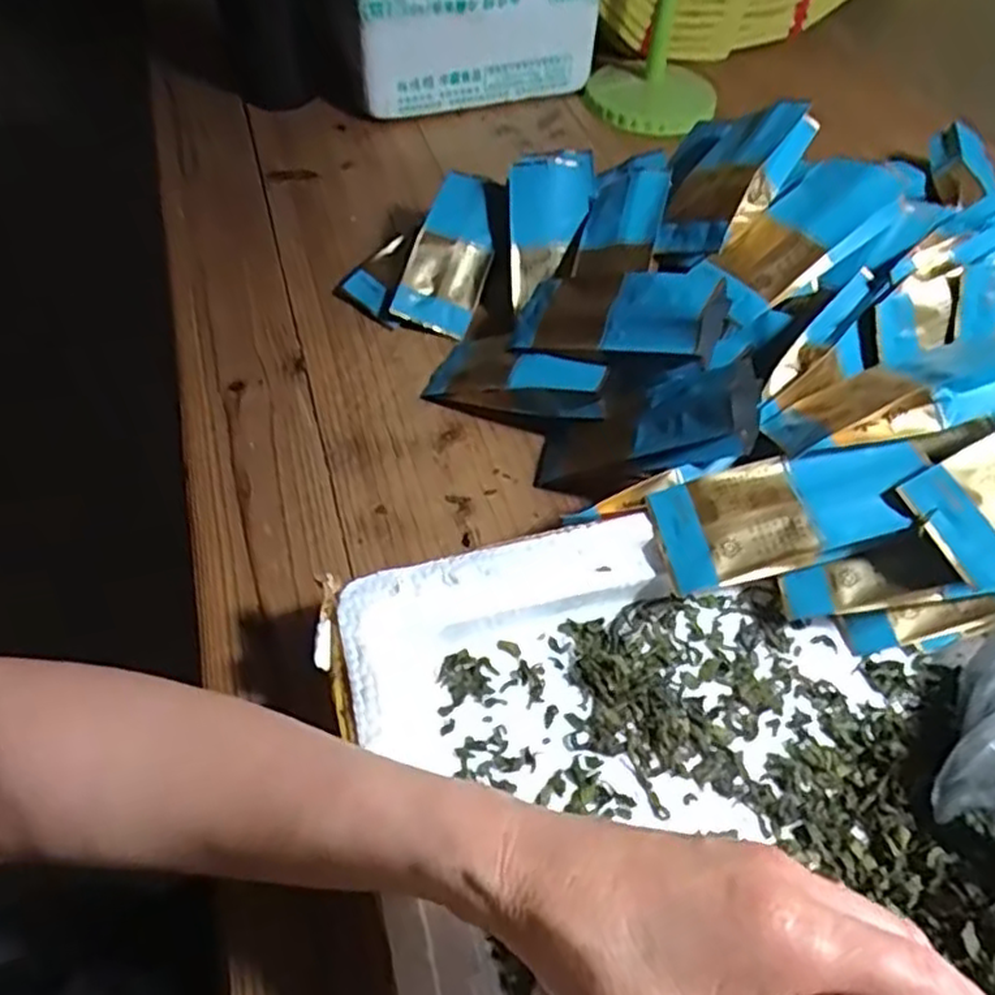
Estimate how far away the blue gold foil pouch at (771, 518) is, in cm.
36.7
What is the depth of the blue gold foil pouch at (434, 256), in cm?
55.4
